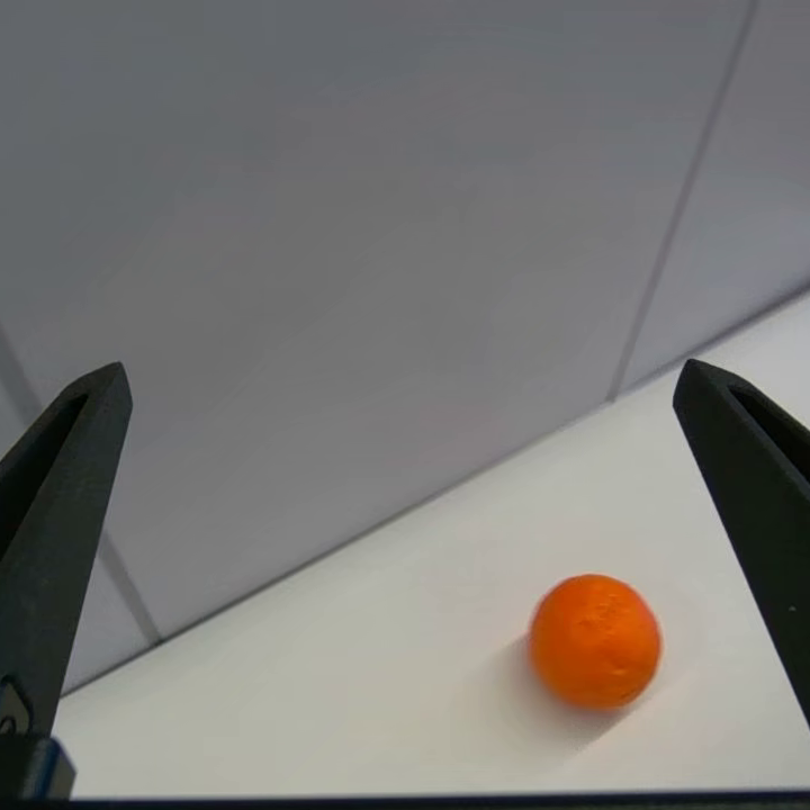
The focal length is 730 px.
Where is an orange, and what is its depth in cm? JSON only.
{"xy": [595, 642], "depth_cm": 40.5}
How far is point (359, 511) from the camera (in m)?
0.512
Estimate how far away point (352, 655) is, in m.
0.475
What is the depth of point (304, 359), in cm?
37.4
